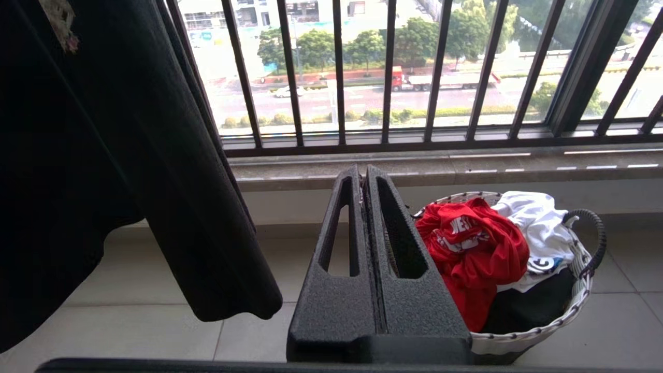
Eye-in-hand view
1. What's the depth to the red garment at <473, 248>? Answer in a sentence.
The z-distance from the camera to the red garment at <473, 248> is 611 millimetres.
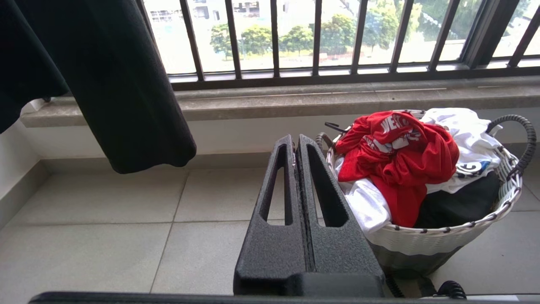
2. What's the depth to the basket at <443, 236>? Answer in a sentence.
The z-distance from the camera to the basket at <443, 236> is 458 millimetres.
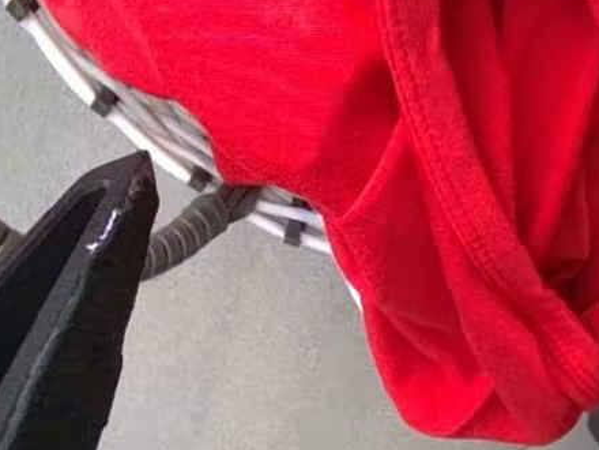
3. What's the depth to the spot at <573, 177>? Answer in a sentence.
The z-distance from the camera to the spot at <573, 177> is 219 millimetres.
